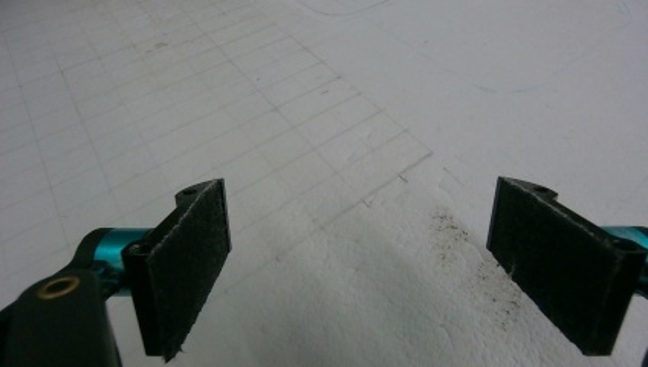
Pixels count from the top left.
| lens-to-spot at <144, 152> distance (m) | 0.176 |
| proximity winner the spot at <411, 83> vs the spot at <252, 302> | spot at <252, 302> |
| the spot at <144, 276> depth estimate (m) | 0.062 |
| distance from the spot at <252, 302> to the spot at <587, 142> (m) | 0.186 |
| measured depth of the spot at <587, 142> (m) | 0.174 |
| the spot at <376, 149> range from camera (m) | 0.175 |
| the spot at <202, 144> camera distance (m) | 0.178 |
